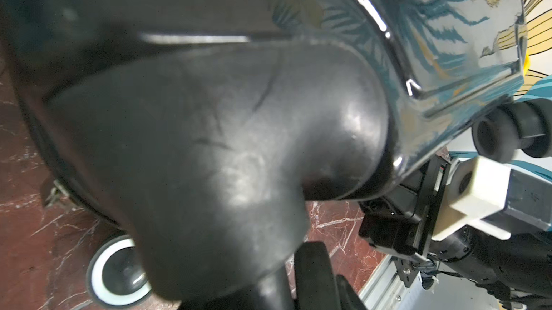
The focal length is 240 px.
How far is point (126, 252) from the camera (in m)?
0.191
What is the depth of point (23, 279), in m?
0.187
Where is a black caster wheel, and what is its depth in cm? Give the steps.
Position in the image: (119, 287)
Edge pixels: (102, 244), (126, 308)
Apparent size = √((126 − 102)² + (308 − 244)²) = 68 px
Actual size ≈ 5.1 cm
Distance = focal length × actual size ÷ apparent size = 240 × 5.1 ÷ 68 = 18.0 cm
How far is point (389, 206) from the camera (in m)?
0.235
